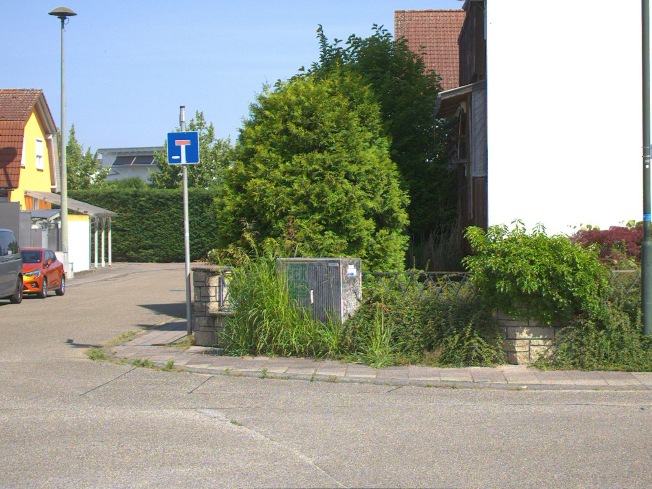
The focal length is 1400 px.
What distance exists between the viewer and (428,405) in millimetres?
11684

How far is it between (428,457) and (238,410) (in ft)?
9.44

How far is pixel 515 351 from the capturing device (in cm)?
1422

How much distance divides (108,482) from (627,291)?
769cm

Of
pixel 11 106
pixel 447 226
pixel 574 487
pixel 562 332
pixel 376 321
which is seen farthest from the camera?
pixel 11 106

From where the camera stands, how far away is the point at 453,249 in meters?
24.7

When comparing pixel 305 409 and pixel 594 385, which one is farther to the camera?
pixel 594 385

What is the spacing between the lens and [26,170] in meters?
61.7

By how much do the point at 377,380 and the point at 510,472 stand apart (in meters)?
5.18

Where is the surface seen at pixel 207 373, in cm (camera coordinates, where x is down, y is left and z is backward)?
(135, 125, -1469)

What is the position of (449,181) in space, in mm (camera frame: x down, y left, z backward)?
(-1201, -2392, -27037)

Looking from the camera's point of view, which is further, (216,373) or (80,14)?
(80,14)

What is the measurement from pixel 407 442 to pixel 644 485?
2208 millimetres

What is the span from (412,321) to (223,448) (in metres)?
5.93

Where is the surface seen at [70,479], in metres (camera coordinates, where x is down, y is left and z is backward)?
(1.37, 1.50, -8.24)

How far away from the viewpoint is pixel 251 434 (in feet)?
33.6

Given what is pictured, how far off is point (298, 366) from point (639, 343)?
357 cm

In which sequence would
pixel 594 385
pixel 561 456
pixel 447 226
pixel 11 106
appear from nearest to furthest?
pixel 561 456 < pixel 594 385 < pixel 447 226 < pixel 11 106

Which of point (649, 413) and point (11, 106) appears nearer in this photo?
point (649, 413)

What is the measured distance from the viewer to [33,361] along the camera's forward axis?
1650cm

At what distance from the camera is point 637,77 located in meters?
21.0

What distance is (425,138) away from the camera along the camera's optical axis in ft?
90.6

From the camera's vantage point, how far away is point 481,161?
22260 millimetres
